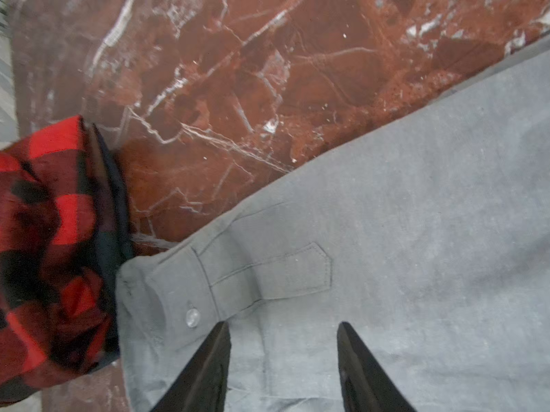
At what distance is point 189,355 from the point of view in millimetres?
179

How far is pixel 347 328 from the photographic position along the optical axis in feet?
0.29

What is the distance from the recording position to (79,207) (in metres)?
0.20

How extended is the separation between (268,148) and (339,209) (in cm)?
7.2

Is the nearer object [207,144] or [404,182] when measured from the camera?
[404,182]

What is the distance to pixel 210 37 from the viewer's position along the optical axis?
0.686 feet

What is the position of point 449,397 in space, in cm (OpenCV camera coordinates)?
(9.5, 9.7, 12.2)

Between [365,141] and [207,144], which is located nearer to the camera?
[365,141]

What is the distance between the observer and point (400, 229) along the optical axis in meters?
0.13

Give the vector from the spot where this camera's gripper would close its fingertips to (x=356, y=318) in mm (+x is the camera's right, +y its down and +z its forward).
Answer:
(49, 16, 51)

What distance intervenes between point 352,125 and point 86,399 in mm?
375

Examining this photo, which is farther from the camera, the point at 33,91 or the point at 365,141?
the point at 33,91

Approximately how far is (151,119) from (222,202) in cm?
11.7

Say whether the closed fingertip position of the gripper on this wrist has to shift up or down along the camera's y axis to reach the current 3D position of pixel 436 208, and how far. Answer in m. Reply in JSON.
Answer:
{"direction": "up", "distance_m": 0.049}

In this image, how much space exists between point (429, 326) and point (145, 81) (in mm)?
306

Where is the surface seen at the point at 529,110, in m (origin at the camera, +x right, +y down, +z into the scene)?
(0.125, -0.044, 0.108)

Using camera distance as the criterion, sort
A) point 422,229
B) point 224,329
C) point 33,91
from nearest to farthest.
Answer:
point 224,329
point 422,229
point 33,91

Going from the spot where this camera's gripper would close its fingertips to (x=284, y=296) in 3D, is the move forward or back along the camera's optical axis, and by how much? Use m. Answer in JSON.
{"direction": "forward", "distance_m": 0.075}

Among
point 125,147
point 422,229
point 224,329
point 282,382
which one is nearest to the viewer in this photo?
point 224,329

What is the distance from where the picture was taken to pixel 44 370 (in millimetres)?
161

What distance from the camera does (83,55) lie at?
0.943 feet

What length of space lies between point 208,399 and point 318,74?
182 mm

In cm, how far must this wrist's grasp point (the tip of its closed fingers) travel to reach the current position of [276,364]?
8.8

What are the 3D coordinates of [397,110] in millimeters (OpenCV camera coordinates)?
(79, -58, 146)

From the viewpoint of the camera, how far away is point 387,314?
13.7 cm

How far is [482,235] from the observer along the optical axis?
115 millimetres

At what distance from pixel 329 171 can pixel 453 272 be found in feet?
0.28
